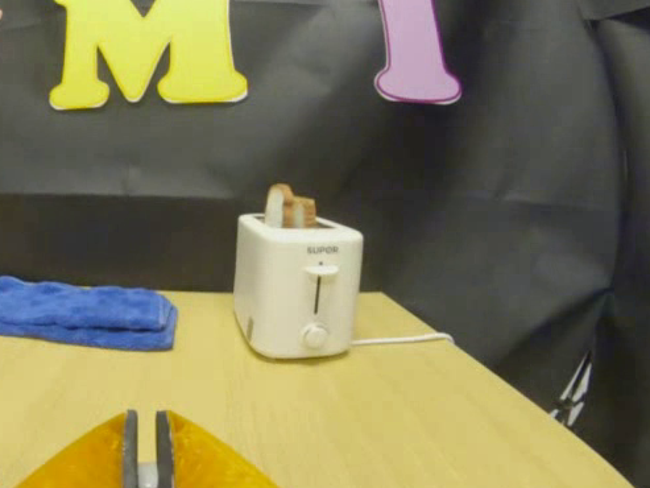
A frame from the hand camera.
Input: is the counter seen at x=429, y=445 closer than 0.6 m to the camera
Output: yes
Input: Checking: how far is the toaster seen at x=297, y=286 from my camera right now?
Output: 0.461 m
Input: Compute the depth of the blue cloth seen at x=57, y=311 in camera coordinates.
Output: 0.464 m
